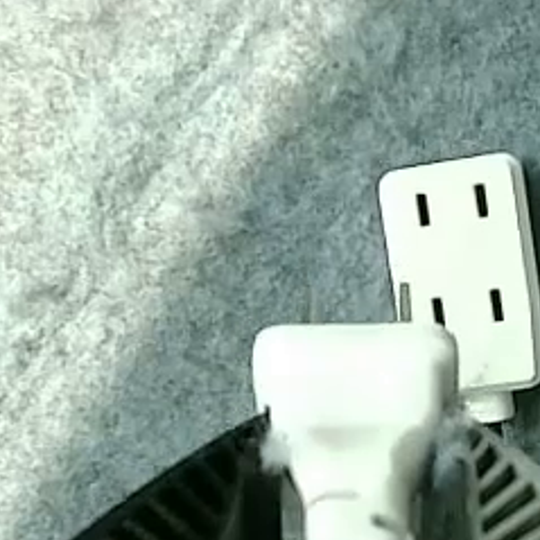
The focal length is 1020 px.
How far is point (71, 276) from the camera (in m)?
0.243
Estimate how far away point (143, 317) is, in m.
0.242
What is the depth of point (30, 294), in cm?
24.5
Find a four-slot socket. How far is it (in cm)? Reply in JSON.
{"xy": [462, 270], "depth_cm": 20.9}
